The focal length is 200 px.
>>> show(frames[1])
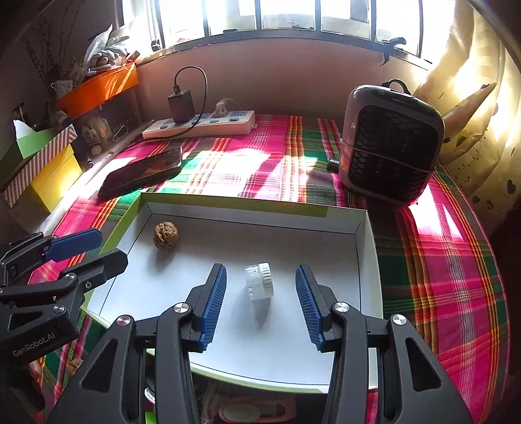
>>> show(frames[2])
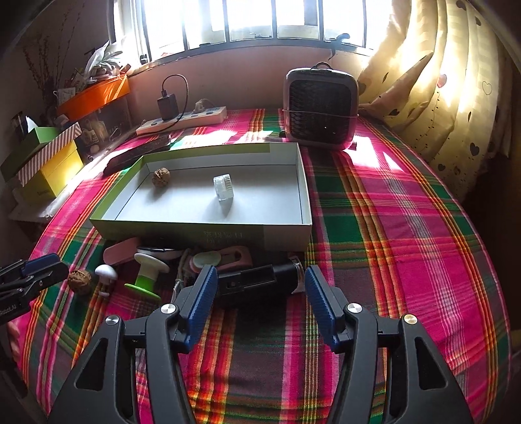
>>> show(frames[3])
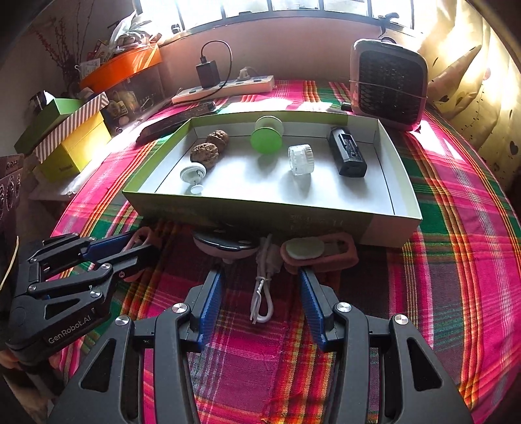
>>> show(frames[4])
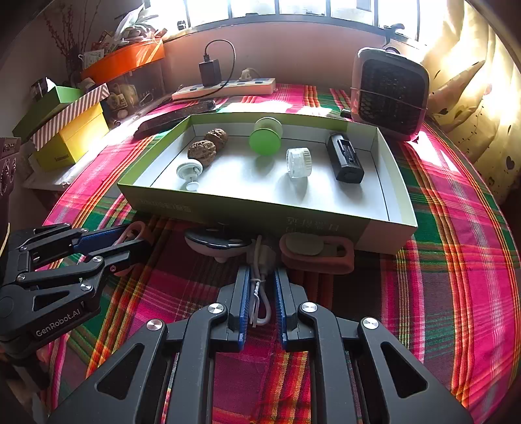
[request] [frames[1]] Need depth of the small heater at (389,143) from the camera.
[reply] 0.163m
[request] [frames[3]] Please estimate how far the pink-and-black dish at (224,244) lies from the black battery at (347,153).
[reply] 0.137m
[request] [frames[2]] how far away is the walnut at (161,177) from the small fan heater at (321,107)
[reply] 0.248m
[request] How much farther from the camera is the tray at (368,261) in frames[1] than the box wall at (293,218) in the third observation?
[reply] 0.021m
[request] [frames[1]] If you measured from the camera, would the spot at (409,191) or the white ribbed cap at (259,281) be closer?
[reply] the white ribbed cap at (259,281)
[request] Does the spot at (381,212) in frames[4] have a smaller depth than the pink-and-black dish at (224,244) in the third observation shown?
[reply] no
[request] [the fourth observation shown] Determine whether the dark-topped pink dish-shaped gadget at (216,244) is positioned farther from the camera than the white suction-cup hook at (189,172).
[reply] no
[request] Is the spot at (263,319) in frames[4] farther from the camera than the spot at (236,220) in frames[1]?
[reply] no
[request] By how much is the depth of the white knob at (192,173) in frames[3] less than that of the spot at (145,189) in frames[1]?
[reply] 0.085m
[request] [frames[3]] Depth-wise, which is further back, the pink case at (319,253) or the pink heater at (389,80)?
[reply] the pink heater
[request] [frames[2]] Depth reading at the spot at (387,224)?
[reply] 0.190m
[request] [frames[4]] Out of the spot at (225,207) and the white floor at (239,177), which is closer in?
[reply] the spot at (225,207)
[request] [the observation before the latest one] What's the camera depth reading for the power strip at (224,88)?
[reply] 0.382m
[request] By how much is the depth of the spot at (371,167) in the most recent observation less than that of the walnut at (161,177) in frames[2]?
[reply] 0.055m
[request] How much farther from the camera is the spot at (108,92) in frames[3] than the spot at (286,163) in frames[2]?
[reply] 0.110m
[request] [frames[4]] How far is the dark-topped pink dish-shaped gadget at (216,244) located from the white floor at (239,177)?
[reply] 0.095m
